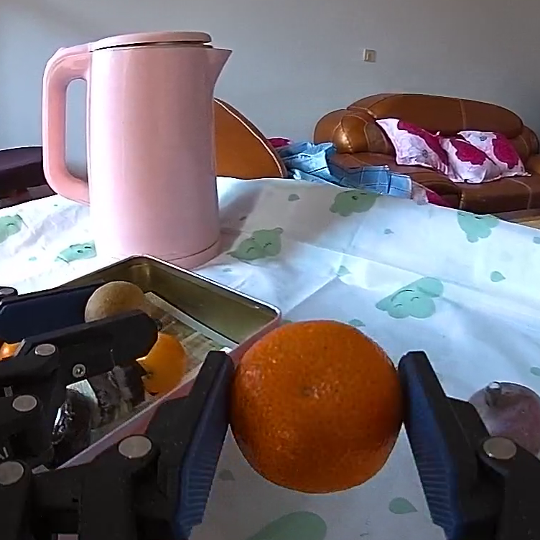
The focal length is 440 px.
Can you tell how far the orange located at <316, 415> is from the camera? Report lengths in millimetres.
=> 96 millimetres
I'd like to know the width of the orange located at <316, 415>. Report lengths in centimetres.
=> 4.3 centimetres
